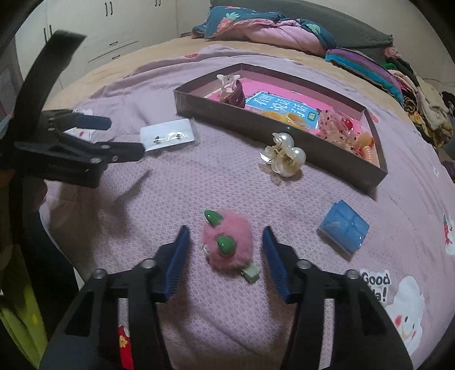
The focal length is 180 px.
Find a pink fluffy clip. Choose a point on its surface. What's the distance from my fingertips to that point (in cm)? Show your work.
Where the fingertips would meet: at (227, 235), depth ≈ 12.9 cm
Pink fluffy clip: at (227, 239), depth ≈ 10.2 cm
Forward = object depth - fingertip depth = 10.2 - 12.9 = -2.7 cm
Right of the fingertips ≈ 0.0 cm
Down from the fingertips ≈ -0.5 cm
Distance = sqrt(forward^2 + right^2 + down^2) = sqrt((-2.7)^2 + 0.0^2 + (-0.5)^2) = 2.7 cm
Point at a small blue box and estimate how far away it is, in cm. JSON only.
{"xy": [343, 230], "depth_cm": 11.8}
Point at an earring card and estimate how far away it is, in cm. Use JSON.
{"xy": [169, 133], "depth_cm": 19.3}
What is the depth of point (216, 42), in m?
0.918
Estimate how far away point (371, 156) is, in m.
0.171
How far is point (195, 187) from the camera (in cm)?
16.2
